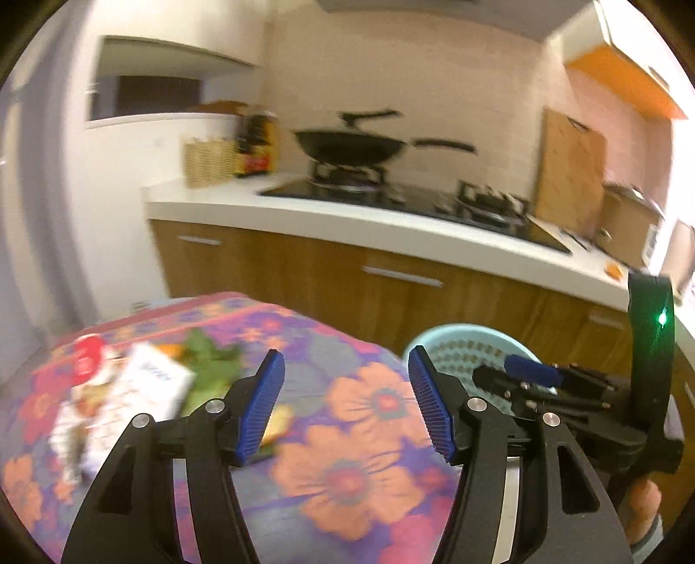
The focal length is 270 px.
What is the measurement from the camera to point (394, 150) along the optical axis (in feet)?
2.058

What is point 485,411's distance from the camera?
0.228ft

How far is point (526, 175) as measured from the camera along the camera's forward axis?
0.772m

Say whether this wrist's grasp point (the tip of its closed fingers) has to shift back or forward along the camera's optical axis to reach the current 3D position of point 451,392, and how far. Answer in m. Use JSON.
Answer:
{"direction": "back", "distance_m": 0.047}

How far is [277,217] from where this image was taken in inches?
19.01

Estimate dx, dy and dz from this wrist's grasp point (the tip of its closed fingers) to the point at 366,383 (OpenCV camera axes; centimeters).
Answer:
(2.1, 6.8, 14.2)

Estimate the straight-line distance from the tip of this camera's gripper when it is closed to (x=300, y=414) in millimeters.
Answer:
144

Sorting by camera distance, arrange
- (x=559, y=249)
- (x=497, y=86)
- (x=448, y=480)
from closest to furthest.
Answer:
(x=448, y=480)
(x=559, y=249)
(x=497, y=86)

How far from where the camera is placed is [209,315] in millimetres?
349

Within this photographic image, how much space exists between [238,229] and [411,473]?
0.534m

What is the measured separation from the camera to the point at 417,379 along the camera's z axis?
0.104 meters

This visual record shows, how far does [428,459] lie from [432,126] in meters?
0.980

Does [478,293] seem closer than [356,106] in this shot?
Yes

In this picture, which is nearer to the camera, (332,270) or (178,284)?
(332,270)

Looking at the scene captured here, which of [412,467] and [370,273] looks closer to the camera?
[412,467]

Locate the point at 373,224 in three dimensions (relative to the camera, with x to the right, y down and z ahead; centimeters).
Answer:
(4.4, -10.5, 44.0)

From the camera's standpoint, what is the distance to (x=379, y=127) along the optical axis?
857 mm

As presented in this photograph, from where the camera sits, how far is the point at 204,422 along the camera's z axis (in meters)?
0.065

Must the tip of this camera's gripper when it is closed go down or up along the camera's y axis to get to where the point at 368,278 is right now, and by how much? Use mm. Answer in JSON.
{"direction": "up", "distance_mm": 52}

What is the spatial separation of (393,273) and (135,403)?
1.420 ft

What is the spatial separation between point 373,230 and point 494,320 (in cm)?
29.8

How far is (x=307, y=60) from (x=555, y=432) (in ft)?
3.987

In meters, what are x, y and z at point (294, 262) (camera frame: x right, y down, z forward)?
(-0.108, -0.051, 0.536)

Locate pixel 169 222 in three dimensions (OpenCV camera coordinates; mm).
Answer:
(-473, -172, 580)

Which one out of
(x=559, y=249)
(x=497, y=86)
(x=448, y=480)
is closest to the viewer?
(x=448, y=480)

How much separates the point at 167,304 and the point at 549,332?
72.6 centimetres

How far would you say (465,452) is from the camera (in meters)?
0.060
